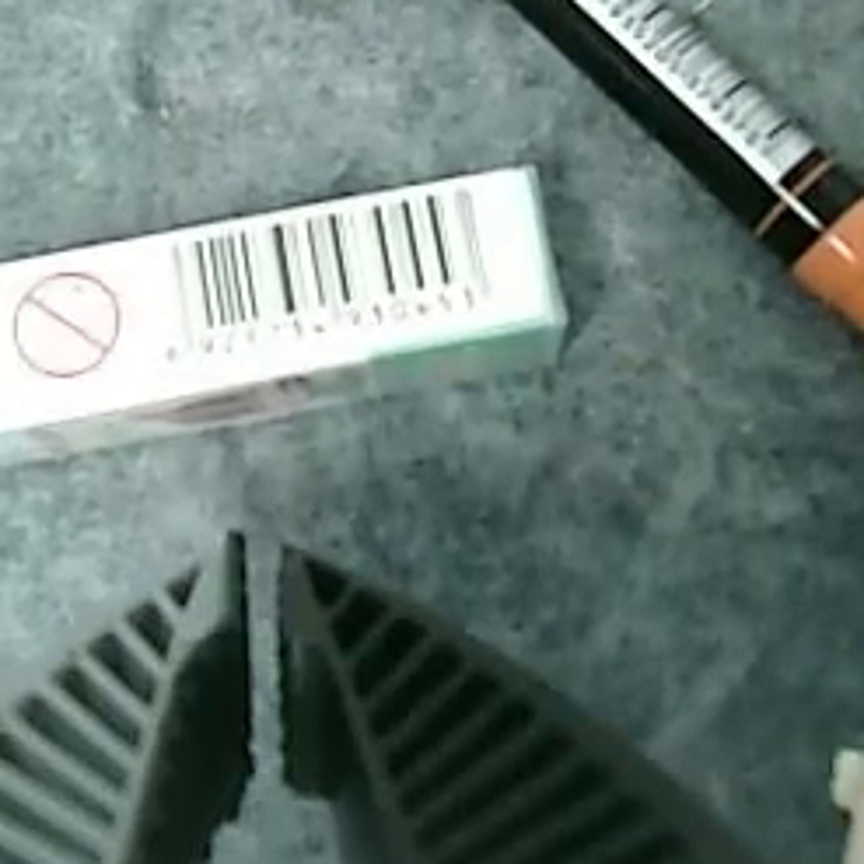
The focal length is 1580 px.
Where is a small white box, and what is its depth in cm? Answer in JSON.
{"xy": [260, 316], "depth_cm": 14.0}
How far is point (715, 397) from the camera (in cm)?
15.3
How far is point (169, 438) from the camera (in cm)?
15.5
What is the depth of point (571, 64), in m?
0.162
